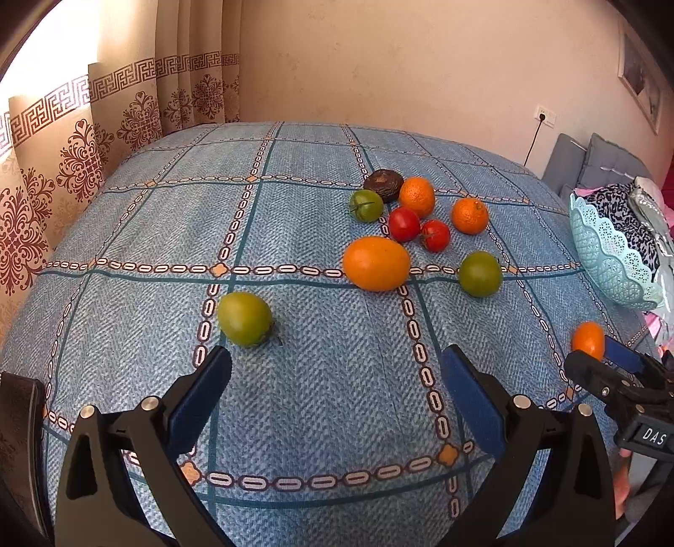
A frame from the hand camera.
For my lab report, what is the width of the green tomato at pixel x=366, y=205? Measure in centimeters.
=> Something like 2.9 cm.
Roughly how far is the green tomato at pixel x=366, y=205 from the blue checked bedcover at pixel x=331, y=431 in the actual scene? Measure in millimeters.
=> I'd say 171 mm.
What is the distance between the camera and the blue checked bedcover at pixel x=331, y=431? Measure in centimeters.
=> I'd say 11.1 cm.
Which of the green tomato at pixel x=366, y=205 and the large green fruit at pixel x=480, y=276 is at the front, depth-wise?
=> The large green fruit is nearer.
